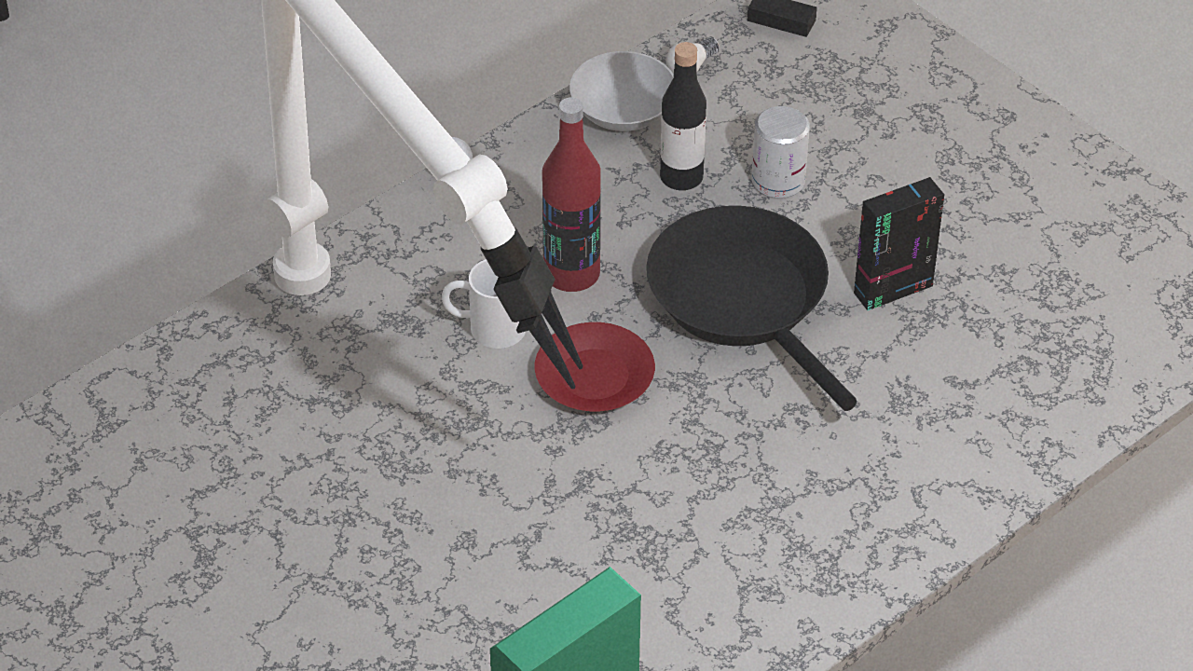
What's the distance from my viewpoint to pixel <267, 20>? A rough figure will do. Tell me briefly.

Close to 12 ft.

What's the distance from my viewpoint to the box near <783, 15>? A rough figure will do. Tell me briefly.

Close to 14 ft.

What's the distance from my viewpoint to the can near <780, 152>? A rough figure will do. Tell me briefly.

Close to 13 ft.

What's the distance from my viewpoint to the plate near <604, 370>? A rough figure will do. Tell me briefly.

Close to 12 ft.

